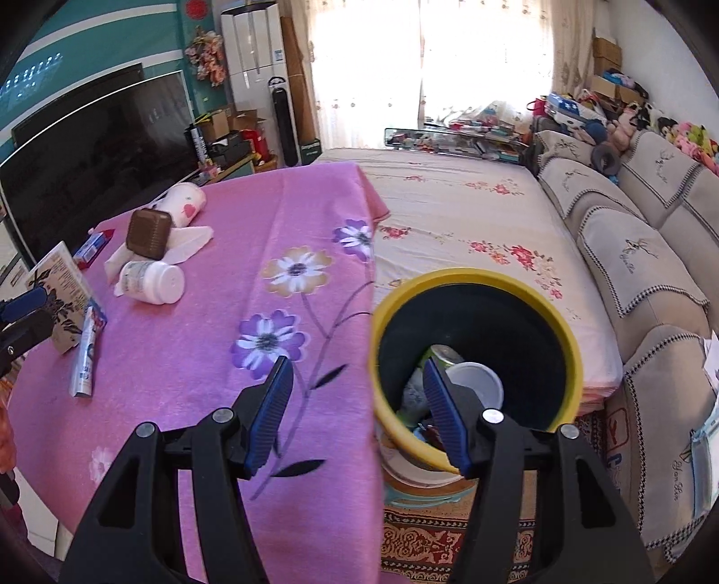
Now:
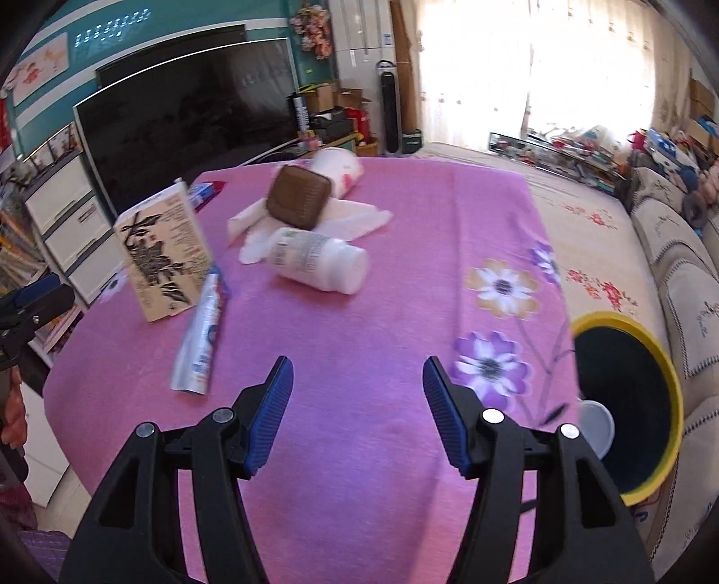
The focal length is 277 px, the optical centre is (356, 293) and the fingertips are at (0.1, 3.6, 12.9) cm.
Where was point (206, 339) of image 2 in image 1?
[87, 354]
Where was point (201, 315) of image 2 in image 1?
[84, 338]
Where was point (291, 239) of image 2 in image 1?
[131, 269]
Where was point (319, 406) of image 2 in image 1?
[148, 389]
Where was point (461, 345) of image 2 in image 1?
[243, 326]
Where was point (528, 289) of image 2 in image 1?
[321, 266]
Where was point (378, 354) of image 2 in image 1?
[186, 344]
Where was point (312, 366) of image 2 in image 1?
[147, 361]
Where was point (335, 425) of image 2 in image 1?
[156, 401]
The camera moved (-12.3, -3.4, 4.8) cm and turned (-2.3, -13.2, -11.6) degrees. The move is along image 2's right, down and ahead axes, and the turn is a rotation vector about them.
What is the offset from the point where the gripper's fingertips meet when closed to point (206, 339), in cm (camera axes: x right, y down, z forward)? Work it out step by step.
Match in image 1: (87, 354)
Lens distortion: large, but it has little effect on this depth
Without the rotation = (87, 354) rotated by (2.3, 13.2, 11.6) degrees = (186, 293)
Shift in y = 293 − 339 = -46 px
Pixels from centre = 293 − 293 = 0 px
Depth = (focal length × move down − pixels from centre × move ahead) / shift = (277 × (-3.4) − 0 × 4.8) / (-46) = (-941.8 − 0) / (-46) = -941.8 / (-46) = 20.5 cm
Right of the camera ≈ -12.6 cm
Down from the camera ≈ 3.8 cm
Offset = (right, down, depth) − fingertips = (-12.6, 3.8, 20.5) − (0.1, 3.6, 12.9) = (-12.7, 0.2, 7.6) cm
Between the fingers? no
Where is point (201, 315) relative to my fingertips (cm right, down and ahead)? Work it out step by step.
Match in image 1: (84, 338)
Lens distortion: too large to triangulate
Depth by eye ≈ 20.8 cm
Right of the camera ≈ -13.2 cm
Down from the camera ≈ 1.8 cm
Offset = (right, down, depth) − fingertips = (-13.2, 1.8, 20.8) − (0.1, 3.6, 12.9) = (-13.3, -1.8, 7.9) cm
Between the fingers? no
